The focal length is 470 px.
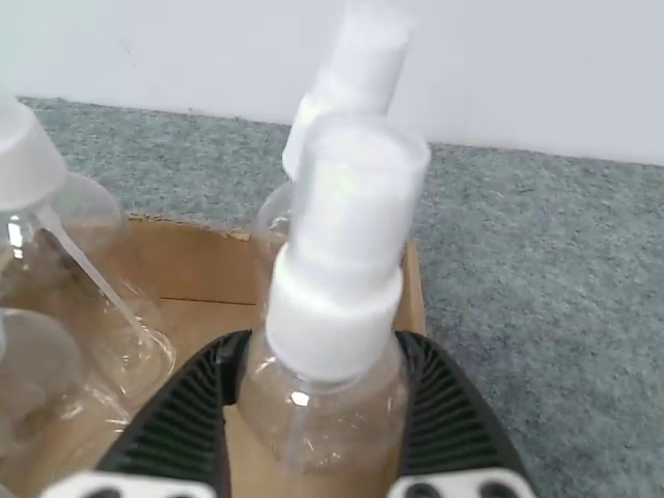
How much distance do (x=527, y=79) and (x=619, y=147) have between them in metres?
0.11

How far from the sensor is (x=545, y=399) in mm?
264

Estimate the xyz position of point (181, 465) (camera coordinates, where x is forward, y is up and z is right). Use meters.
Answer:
(0.083, -0.038, -0.028)

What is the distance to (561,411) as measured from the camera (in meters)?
0.26

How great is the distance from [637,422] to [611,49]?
0.25 m

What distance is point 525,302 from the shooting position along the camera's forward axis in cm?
30.5

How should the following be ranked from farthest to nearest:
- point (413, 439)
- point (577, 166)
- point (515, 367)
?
point (577, 166)
point (515, 367)
point (413, 439)

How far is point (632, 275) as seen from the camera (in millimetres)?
322

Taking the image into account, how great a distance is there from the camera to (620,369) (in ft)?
0.91

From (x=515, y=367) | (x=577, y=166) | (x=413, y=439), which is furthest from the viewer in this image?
(x=577, y=166)

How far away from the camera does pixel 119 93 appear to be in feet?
1.31

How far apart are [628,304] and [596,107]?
0.532 ft

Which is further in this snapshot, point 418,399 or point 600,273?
point 600,273

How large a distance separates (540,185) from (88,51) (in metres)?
0.37

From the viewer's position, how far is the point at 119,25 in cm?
35.5

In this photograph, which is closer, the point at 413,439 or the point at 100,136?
the point at 413,439

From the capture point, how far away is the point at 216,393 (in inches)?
4.04

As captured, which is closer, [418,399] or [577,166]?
[418,399]

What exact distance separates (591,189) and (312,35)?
0.808 feet

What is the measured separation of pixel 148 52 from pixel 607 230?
37.7 centimetres

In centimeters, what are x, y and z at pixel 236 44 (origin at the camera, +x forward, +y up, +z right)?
(36.3, 15.9, -8.1)

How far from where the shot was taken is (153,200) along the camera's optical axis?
350 mm

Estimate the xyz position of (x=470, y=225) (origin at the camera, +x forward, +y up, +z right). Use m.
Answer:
(0.343, 0.018, 0.095)
